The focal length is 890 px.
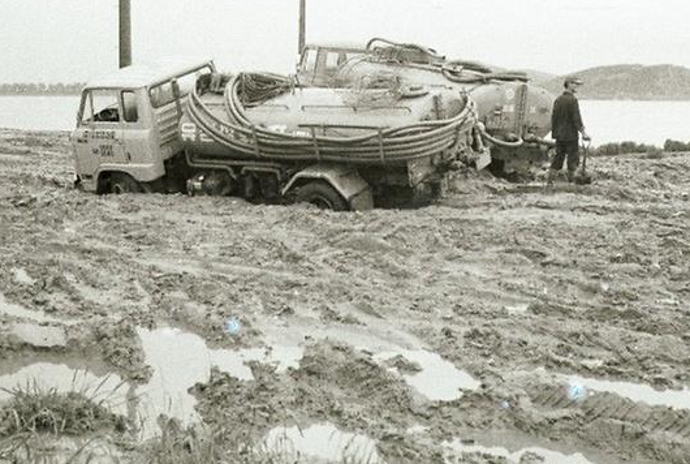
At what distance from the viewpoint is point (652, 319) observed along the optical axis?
7450mm

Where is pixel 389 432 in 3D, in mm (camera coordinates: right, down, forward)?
(275, 1227, 5552)

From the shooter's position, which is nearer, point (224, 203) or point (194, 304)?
point (194, 304)

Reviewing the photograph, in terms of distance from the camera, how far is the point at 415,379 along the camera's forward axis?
254 inches

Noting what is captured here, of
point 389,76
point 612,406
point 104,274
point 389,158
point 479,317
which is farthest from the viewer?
point 389,76

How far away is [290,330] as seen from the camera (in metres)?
7.53

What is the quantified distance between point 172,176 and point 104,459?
30.5 feet

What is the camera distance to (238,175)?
13243 millimetres

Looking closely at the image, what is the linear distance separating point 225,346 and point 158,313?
108 centimetres

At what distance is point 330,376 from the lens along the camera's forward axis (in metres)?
6.48

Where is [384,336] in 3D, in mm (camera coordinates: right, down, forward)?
(322, 851, 7316)

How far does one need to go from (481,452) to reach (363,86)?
26.8 ft

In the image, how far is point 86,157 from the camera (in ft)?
45.2

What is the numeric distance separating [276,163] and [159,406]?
6938 mm

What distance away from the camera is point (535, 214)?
1176 cm

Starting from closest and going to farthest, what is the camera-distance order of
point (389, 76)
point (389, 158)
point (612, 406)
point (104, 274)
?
point (612, 406) → point (104, 274) → point (389, 158) → point (389, 76)

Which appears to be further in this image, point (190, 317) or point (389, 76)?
point (389, 76)

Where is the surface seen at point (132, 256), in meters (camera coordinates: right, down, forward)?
(-2.40, 0.27, 10.05)

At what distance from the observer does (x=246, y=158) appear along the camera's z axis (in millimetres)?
12916

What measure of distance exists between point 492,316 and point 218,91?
709cm

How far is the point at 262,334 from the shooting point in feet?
24.5

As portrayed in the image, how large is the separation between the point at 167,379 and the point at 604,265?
4842 millimetres

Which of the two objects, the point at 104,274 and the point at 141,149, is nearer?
the point at 104,274
